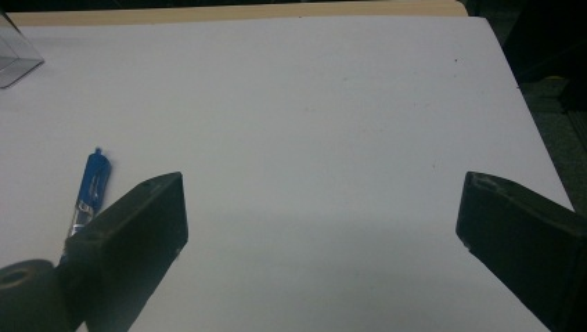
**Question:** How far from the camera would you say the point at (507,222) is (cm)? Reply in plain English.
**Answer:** Seen from the camera, the point at (507,222) lies at a depth of 7.2 cm.

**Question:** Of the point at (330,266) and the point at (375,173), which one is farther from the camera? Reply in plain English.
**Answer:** Of the point at (375,173) and the point at (330,266), the camera is farther from the point at (375,173).

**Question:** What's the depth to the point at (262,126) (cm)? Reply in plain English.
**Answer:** The z-distance from the camera to the point at (262,126) is 24.1 cm.

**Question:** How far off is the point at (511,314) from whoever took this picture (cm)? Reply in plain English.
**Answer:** The camera sees the point at (511,314) at a depth of 13.8 cm.

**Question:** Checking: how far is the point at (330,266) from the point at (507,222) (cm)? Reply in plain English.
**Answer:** The vector from the point at (330,266) to the point at (507,222) has a length of 10.4 cm.

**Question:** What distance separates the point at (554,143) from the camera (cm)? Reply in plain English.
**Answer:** The point at (554,143) is at a depth of 92.2 cm.

